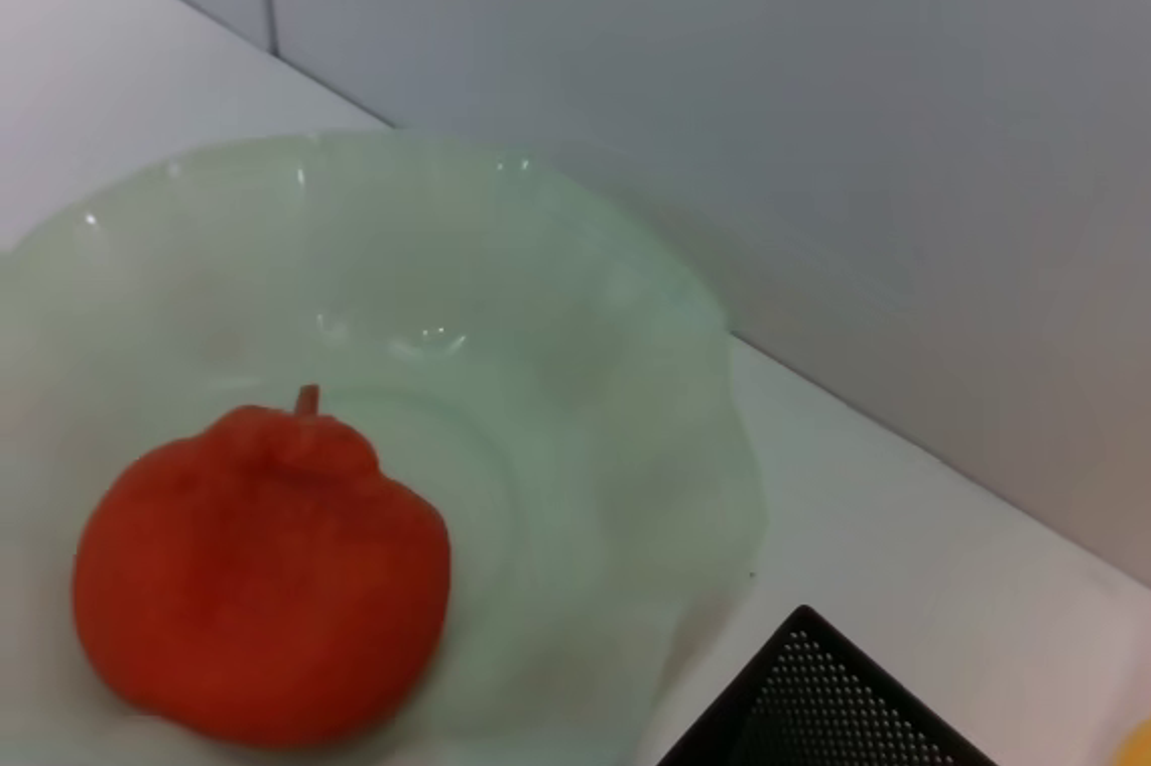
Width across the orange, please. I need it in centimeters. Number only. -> 8.5
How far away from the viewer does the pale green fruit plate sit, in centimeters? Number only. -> 38.9
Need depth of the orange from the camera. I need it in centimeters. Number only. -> 28.5
